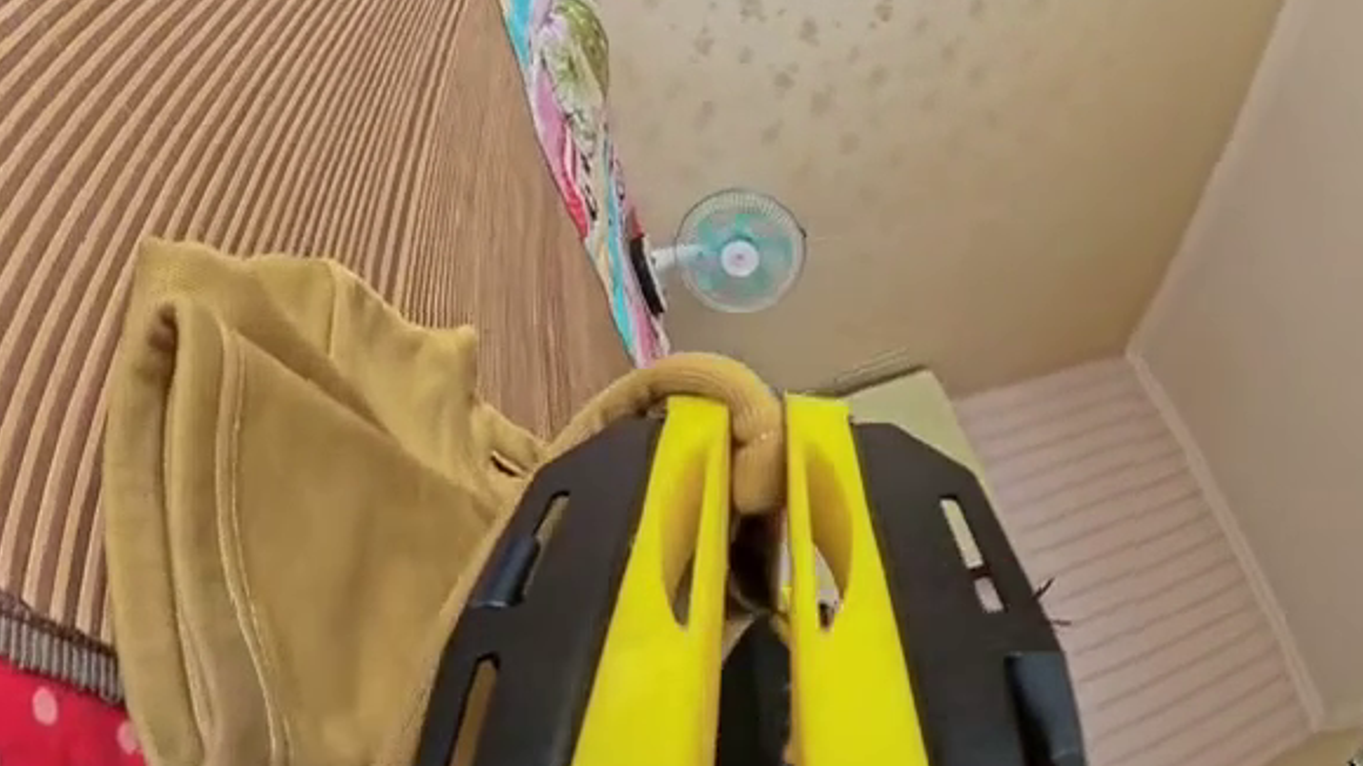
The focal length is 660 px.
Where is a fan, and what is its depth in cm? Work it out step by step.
Position in the image: (739, 250)
Edge pixels: (681, 220), (793, 281)
Apparent span = sqrt((793 - 681)^2 + (281 - 220)^2) = 128 px
Actual span: about 41.5 cm
Distance = focal length * actual span / apparent span = 660 * 41.5 / 128 = 214.0 cm
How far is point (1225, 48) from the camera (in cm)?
218.8
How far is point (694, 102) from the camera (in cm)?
196.4
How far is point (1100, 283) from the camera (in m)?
3.322
